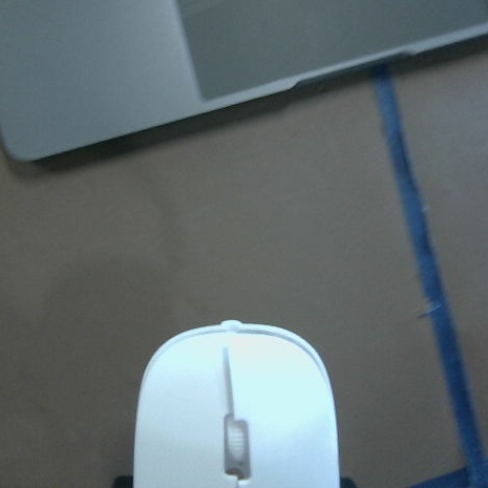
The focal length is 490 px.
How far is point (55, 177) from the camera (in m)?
0.21
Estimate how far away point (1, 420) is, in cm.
21.6
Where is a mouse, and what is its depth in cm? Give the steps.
Pixel: (235, 408)
Edges: (138, 404), (334, 404)
Span in pixels = 334 - 138 = 196 px
Physical span ≈ 4.9 cm
Depth = focal length * physical span / span in pixels = 490 * 4.9 / 196 = 12.2 cm
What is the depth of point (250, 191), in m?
0.22
